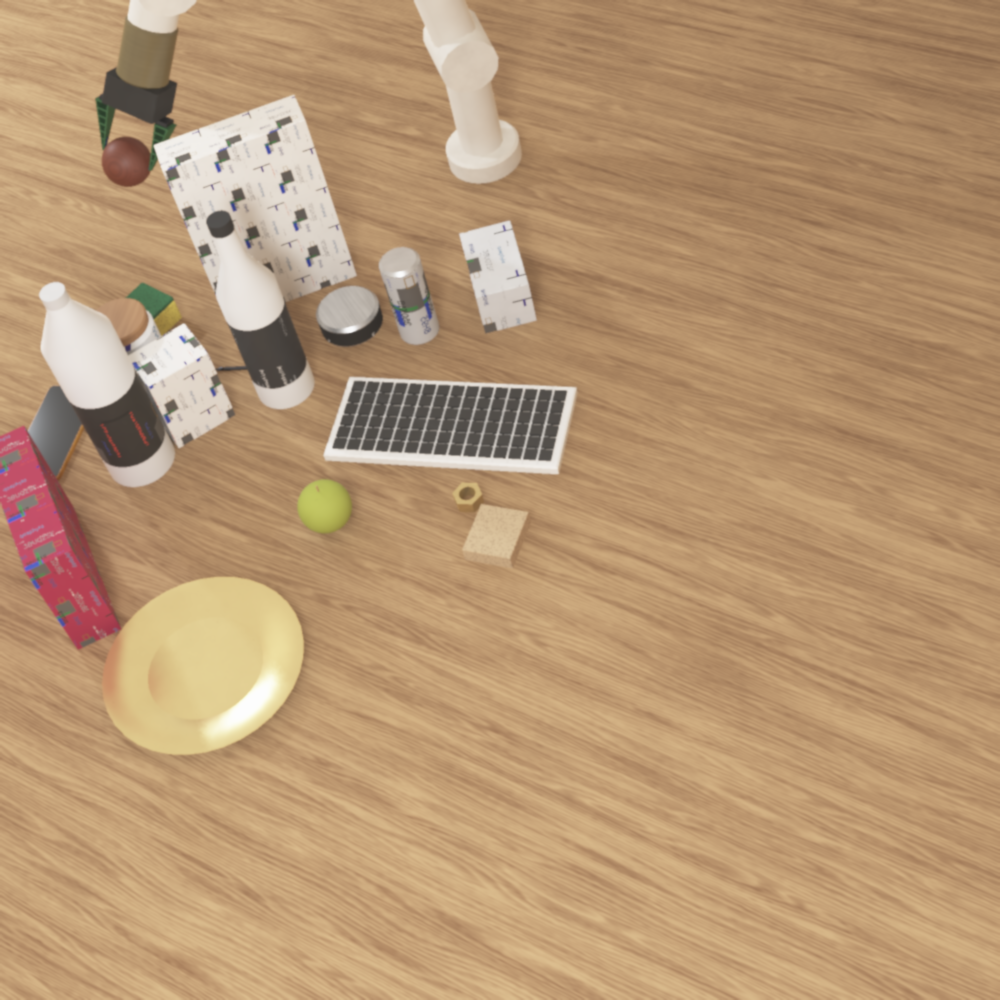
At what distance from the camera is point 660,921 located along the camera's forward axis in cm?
170.3

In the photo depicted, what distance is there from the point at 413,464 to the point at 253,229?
39.1 centimetres

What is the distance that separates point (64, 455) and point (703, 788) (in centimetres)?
96.1

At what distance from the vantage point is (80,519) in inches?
84.87

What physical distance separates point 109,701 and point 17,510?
24.4cm

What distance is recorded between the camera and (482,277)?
2.198 meters

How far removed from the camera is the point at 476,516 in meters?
2.024

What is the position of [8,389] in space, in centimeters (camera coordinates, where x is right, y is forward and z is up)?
(-66.9, 232.0, 15.0)

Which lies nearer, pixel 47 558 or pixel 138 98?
pixel 47 558

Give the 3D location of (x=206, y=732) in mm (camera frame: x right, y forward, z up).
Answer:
(-330, 1917, -261)

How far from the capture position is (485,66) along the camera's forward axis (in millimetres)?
2266

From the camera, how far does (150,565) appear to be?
6.860 feet

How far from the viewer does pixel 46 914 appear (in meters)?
1.824

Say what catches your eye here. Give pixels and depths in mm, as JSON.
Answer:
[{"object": "plate", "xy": [202, 665], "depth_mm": 1982}, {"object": "nut", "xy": [470, 503], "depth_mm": 2043}]

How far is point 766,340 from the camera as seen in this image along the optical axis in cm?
214.3

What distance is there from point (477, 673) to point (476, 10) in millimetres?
1210

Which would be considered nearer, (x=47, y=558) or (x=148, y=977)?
(x=148, y=977)

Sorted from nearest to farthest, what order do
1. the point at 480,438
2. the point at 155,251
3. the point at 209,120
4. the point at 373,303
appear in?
the point at 480,438 < the point at 373,303 < the point at 155,251 < the point at 209,120
